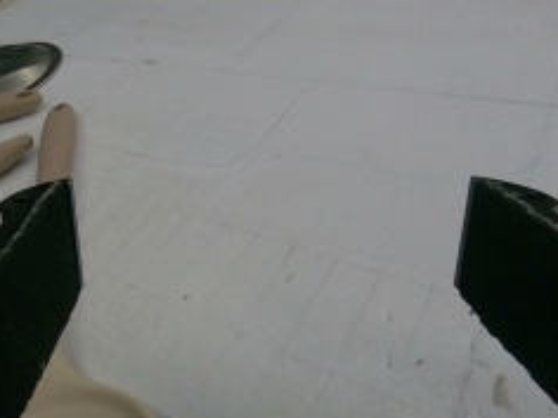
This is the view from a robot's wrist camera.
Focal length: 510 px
How far back from the lens is the surface at (95,322)? Report lengths in centimetres. Answer: I'd estimate 21.2 centimeters.
Which object lies further away from the lens, the surface at (93,286) or the surface at (440,414)? Answer: The surface at (93,286) lies farther out.
Can you estimate how far the surface at (95,322) is from the surface at (190,414)? Report lengths in centimetres. Answer: approx 6.2 centimeters
